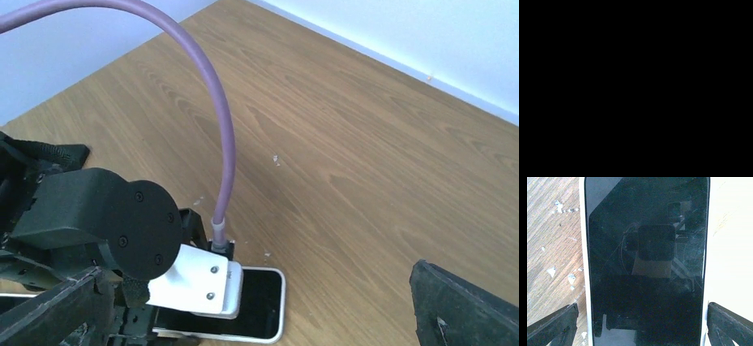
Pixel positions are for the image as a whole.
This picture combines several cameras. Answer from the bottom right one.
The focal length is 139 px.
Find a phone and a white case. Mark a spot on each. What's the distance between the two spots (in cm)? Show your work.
Phone: pixel (647, 265), depth ≈ 8.3 cm
White case: pixel (582, 247), depth ≈ 8.6 cm
Offset in the image plane ≈ 4.1 cm
Depth offset = 8.6 - 8.3 = 0.3 cm
Total distance = √(offset in the image plane² + depth offset²) = √(4.1² + 0.3²) = 4.1 cm
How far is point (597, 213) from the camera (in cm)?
8.1
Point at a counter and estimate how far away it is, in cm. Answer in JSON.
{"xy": [555, 247], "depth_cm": 9.5}
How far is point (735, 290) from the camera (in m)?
0.093
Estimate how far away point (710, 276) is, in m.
0.092
